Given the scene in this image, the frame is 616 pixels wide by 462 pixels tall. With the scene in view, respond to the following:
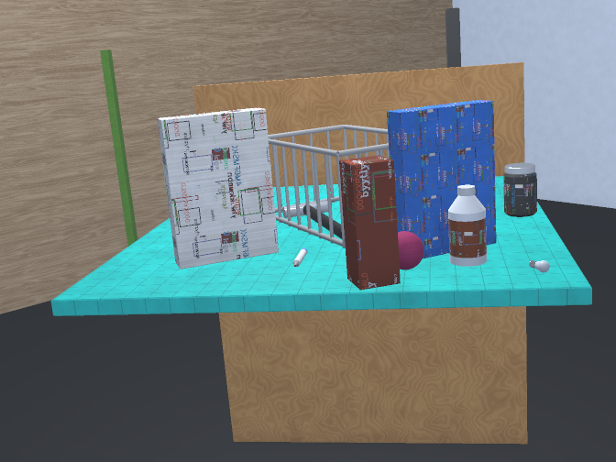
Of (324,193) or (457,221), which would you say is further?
(324,193)

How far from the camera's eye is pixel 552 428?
2303 millimetres

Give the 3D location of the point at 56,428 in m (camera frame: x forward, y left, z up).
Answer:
(2.572, 0.863, -0.678)

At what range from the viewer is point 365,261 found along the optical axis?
3.926ft

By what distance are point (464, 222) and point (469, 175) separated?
0.126 metres

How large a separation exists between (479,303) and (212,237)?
0.524 m

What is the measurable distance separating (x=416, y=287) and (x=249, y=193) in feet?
1.303

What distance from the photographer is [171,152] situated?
1357 millimetres

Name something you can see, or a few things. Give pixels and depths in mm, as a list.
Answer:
- jar [520,190]: 1565 mm
- box [218,186]: 1399 mm

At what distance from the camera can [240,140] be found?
4.576 feet

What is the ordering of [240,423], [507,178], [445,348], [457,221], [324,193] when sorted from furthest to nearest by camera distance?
[240,423] > [445,348] > [324,193] > [507,178] > [457,221]

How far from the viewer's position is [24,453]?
2.425 m

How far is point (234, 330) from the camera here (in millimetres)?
2288

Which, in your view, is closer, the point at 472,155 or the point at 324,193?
the point at 472,155

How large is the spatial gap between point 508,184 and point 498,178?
0.450 metres

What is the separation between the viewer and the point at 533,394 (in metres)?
2.525

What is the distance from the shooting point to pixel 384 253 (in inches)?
47.34

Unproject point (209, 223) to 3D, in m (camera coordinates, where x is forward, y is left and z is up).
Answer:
(1.407, 0.185, 0.015)
